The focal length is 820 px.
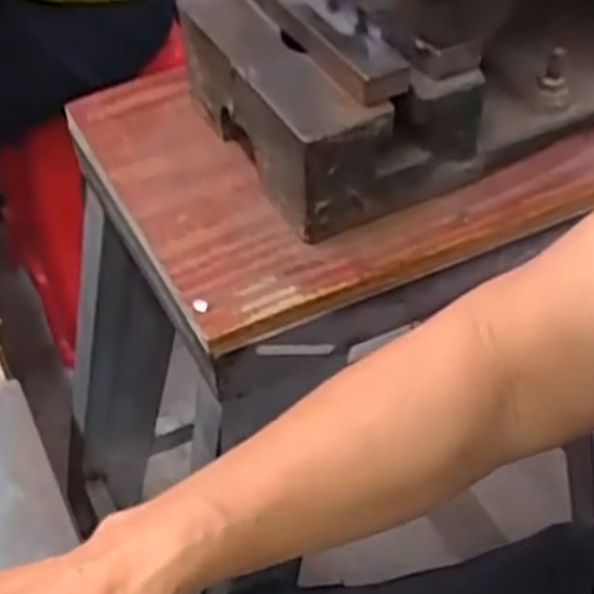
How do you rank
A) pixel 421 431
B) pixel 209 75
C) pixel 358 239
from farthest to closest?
pixel 209 75
pixel 358 239
pixel 421 431

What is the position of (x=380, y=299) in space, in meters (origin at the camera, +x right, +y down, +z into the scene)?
(0.055, 0.004, 0.565)

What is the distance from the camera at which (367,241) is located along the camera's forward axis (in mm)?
566

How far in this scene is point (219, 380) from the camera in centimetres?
54.8

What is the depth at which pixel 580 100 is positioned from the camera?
0.623 metres

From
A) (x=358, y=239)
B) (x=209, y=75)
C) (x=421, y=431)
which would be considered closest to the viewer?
(x=421, y=431)

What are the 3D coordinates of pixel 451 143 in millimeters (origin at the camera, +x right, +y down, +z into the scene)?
(99, -98, 578)

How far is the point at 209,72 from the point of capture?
0.623 meters

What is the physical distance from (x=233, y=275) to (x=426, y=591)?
26.2 cm

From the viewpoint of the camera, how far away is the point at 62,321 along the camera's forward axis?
1350 millimetres

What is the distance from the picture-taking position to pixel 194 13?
629 millimetres

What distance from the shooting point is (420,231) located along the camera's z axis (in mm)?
572

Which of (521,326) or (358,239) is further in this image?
(358,239)

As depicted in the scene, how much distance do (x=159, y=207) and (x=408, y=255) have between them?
182mm

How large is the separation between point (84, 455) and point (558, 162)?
0.625 metres

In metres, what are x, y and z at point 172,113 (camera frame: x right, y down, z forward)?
(-0.101, -0.143, 0.685)

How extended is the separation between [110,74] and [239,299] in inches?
24.82

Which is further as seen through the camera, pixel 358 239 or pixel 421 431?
pixel 358 239

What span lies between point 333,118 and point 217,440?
0.753ft

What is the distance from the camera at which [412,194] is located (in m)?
0.589

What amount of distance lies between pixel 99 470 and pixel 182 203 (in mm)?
528

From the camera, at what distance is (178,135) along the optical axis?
2.169 ft
